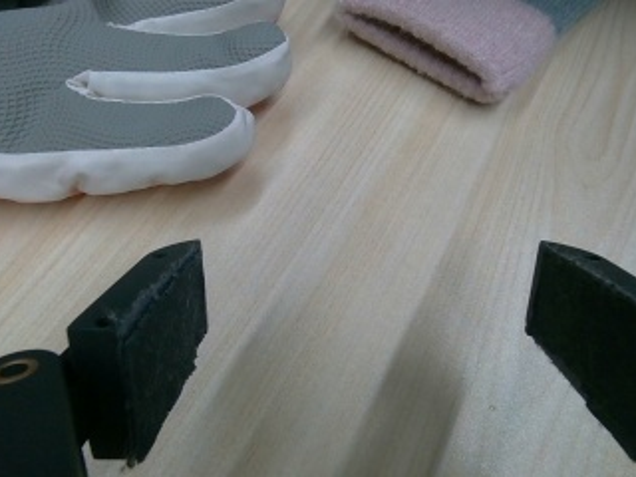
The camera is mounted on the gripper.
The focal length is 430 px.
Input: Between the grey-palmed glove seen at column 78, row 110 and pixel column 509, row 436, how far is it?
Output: Roughly 6.0 inches
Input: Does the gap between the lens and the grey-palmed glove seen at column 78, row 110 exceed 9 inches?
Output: No
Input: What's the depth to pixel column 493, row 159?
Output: Roughly 6.2 inches
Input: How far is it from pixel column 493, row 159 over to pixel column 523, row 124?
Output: Roughly 0.9 inches
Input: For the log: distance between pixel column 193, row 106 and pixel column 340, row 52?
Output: Roughly 3.0 inches
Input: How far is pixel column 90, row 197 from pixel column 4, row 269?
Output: Roughly 1.3 inches
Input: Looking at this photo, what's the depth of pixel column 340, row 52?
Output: Roughly 7.1 inches
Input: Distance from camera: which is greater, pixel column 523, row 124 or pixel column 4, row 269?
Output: Pixel column 523, row 124
